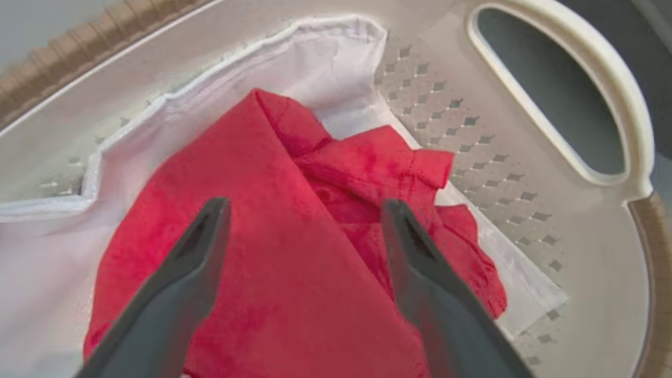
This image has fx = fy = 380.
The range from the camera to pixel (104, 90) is 12.1 cm.
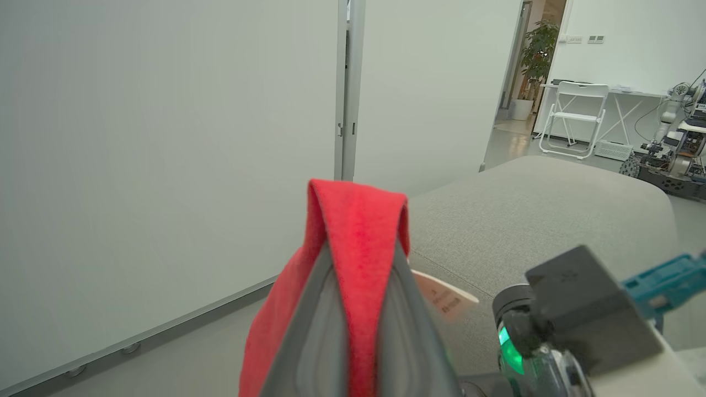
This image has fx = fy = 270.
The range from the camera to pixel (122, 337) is 55.4 cm.
